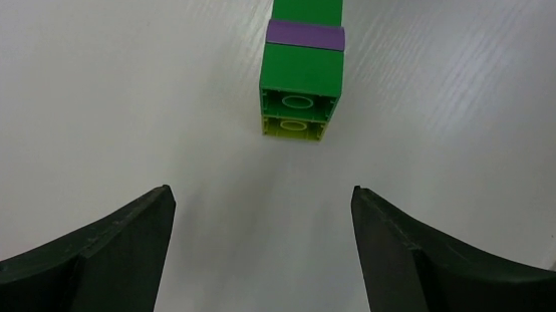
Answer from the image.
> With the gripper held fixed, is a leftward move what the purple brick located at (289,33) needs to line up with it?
Yes.
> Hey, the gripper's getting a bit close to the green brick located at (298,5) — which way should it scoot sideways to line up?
Right.
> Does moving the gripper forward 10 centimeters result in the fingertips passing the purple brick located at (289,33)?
Yes.
